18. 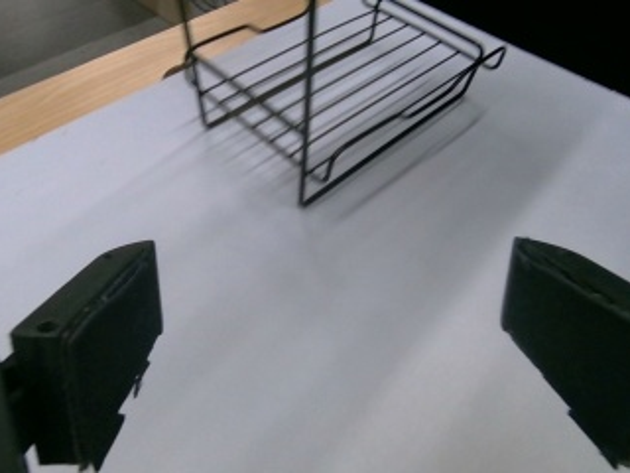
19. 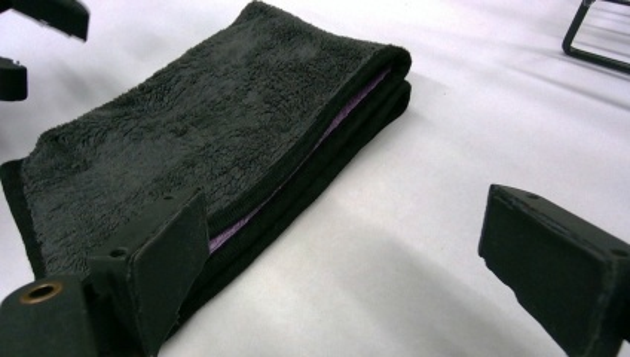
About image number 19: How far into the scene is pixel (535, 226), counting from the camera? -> around 2.9 inches
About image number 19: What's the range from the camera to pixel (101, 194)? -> around 6.5 inches
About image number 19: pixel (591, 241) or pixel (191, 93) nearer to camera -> pixel (591, 241)
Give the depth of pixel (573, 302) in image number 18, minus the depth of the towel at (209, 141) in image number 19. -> -3.7 inches
